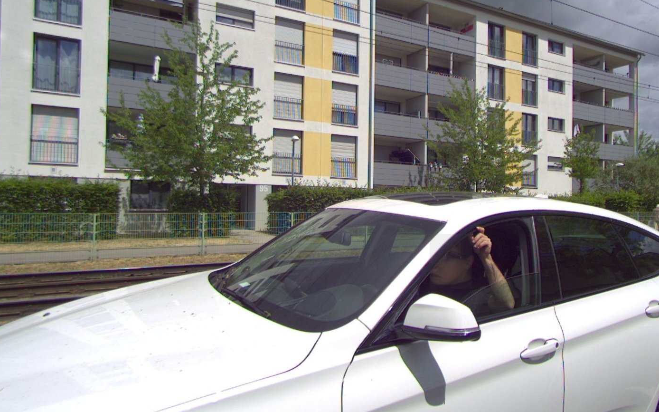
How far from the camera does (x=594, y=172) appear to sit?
33.0 metres

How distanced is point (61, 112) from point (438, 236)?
2115 centimetres

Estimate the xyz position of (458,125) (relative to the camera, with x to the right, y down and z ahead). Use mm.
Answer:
(6895, -4113, 24436)

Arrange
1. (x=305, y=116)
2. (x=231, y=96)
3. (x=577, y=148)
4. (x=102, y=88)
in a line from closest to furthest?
1. (x=231, y=96)
2. (x=102, y=88)
3. (x=305, y=116)
4. (x=577, y=148)

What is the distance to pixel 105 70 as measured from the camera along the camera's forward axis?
20099 mm

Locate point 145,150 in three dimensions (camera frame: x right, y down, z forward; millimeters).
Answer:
(-6530, -1903, 16854)

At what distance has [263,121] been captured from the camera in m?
23.1

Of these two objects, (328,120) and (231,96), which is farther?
(328,120)

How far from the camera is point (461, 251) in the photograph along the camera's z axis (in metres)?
2.31

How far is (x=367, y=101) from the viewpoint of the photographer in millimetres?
25980

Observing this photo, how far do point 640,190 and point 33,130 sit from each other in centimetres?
3548

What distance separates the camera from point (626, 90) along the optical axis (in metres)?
37.8

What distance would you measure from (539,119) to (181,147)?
85.1 ft

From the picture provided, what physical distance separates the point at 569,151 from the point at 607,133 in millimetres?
14049

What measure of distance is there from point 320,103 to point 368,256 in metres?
21.8

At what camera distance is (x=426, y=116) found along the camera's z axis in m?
27.9

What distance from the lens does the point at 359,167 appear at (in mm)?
25714

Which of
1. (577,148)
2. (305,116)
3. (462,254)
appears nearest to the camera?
(462,254)

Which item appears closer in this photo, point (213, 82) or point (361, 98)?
point (213, 82)

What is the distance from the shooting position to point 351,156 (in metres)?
25.7

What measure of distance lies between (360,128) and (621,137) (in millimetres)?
31750

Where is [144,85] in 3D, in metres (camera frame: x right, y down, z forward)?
(-7.14, -4.48, 18.29)

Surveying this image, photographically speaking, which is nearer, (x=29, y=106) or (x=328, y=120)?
(x=29, y=106)
